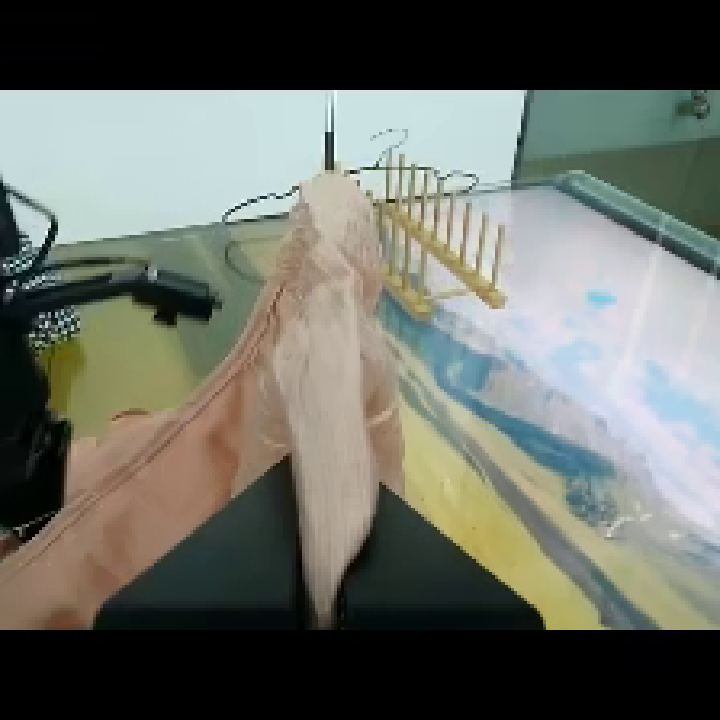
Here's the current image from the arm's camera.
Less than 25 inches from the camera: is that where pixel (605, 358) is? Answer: no
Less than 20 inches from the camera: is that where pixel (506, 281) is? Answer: no
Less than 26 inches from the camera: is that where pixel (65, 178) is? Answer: no
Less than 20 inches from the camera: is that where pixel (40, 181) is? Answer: no
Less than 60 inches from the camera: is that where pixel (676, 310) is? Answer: yes
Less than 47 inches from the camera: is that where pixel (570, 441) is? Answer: yes
